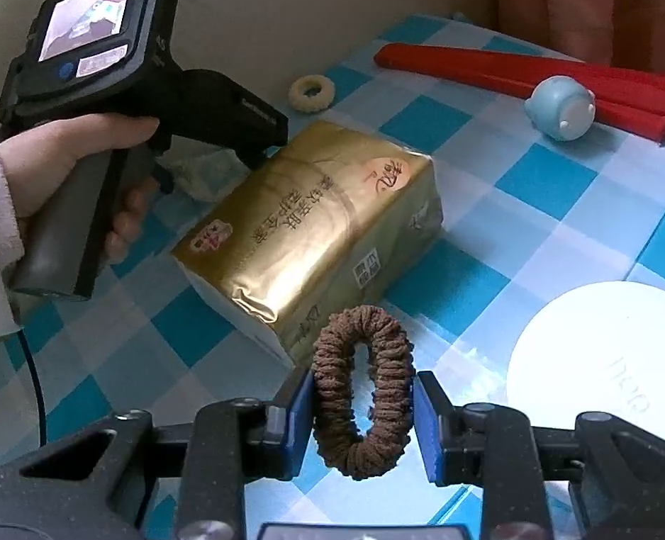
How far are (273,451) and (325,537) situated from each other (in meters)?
0.044

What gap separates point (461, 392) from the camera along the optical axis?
0.262 m

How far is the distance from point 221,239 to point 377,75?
248mm

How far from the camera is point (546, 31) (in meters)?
0.535

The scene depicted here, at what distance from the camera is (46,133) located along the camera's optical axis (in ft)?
0.684

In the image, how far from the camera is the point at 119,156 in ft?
0.773

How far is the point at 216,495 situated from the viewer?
0.241 ft

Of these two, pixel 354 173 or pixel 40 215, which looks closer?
pixel 40 215

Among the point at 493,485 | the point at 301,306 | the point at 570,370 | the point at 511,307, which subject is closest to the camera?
the point at 493,485

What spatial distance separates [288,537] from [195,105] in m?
0.244

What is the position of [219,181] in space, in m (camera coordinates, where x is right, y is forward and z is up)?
(-0.085, 0.386, 0.066)

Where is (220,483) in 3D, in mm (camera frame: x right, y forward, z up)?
(-18, 77, -33)

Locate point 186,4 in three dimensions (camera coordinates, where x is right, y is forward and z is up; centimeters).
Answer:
(-11.2, 35.0, 19.7)

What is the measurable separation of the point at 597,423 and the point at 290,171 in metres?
0.240

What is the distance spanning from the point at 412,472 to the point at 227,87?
0.737 feet

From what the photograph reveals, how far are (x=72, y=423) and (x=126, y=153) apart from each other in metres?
0.181

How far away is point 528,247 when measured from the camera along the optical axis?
30.4 centimetres

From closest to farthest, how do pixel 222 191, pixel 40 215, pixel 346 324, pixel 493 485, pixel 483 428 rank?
pixel 493 485 → pixel 483 428 → pixel 346 324 → pixel 40 215 → pixel 222 191

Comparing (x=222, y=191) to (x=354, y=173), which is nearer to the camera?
(x=354, y=173)

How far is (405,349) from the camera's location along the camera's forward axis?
0.478 ft

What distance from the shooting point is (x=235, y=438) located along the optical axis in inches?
3.68

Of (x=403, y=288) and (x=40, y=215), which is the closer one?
(x=40, y=215)

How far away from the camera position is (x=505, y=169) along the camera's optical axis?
0.346 meters
